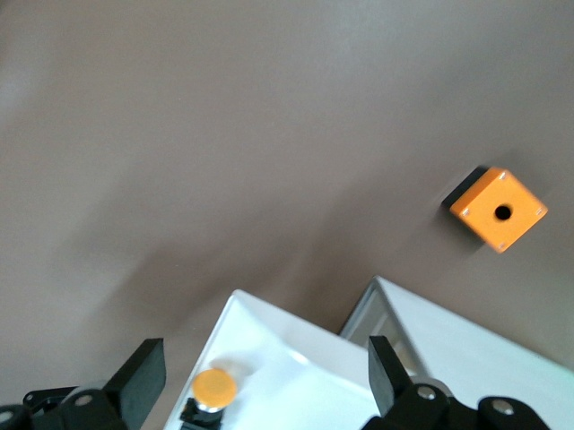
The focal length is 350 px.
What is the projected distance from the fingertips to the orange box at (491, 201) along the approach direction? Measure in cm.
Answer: About 26.0 centimeters
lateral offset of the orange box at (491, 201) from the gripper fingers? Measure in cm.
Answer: 25.8 centimeters to the right
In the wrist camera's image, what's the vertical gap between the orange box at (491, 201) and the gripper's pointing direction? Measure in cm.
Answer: 4.8 centimeters up
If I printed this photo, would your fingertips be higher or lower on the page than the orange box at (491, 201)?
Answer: Lower
